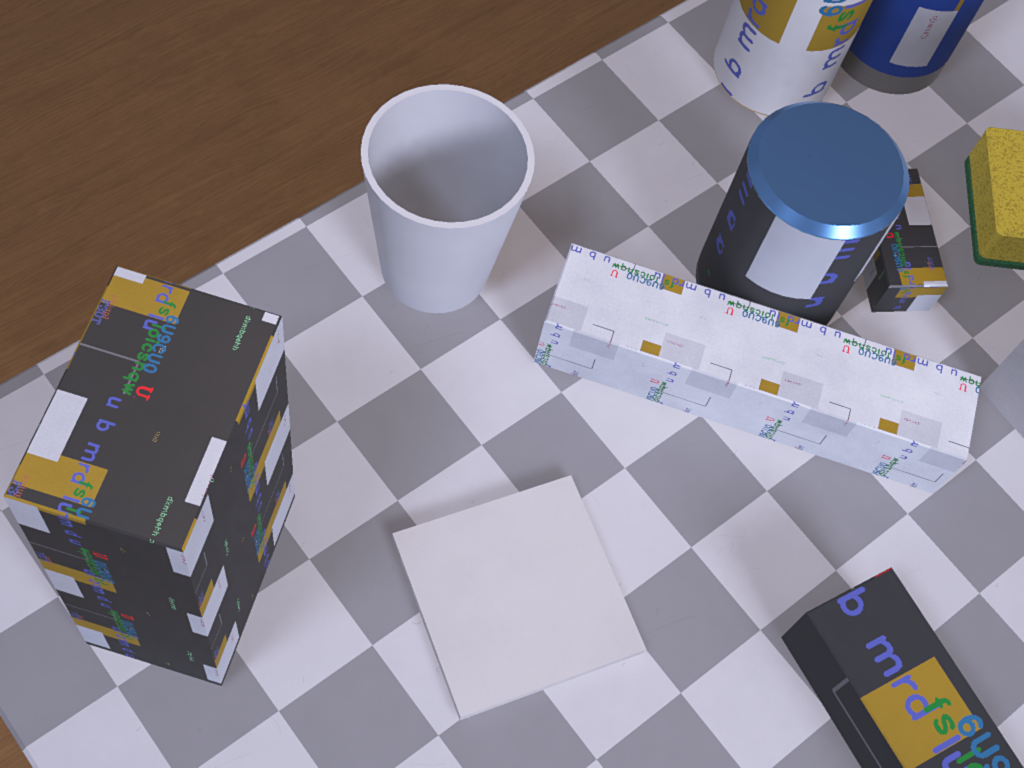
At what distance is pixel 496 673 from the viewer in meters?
0.614

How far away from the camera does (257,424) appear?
50.8 cm

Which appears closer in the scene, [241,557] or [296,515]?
[241,557]

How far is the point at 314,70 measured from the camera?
5.857 ft

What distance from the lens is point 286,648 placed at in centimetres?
61.5

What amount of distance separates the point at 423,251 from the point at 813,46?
23.9cm

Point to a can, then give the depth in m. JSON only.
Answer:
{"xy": [805, 210], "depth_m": 0.614}

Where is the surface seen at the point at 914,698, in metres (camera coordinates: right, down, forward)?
(0.169, 0.132, 0.594)

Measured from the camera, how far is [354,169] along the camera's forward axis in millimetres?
1726

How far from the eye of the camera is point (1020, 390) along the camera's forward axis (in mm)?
685

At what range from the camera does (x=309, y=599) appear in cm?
62.6

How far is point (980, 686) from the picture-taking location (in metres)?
0.642

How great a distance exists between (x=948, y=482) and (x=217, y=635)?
1.171ft

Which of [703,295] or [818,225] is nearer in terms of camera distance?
[818,225]

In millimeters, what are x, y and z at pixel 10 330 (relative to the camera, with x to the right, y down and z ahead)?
(-561, -60, 1580)

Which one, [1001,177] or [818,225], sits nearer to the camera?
[818,225]

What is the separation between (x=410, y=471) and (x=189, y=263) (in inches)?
41.48

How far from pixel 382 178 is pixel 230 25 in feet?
4.052
